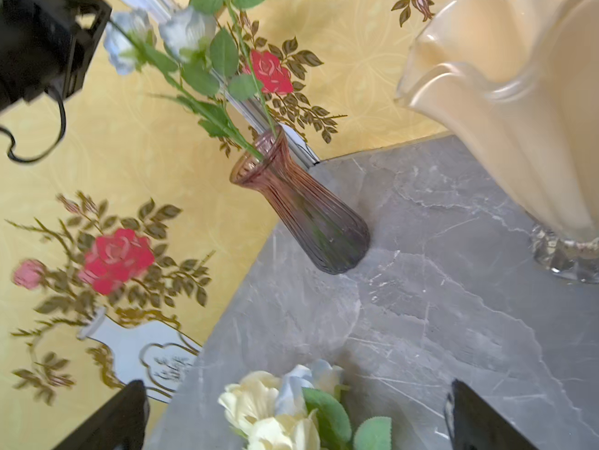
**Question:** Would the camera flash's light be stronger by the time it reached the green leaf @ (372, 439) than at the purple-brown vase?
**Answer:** Yes

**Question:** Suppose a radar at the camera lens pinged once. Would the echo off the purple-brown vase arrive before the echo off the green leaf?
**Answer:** No

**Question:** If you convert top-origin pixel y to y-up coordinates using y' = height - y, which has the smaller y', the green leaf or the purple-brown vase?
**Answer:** The green leaf

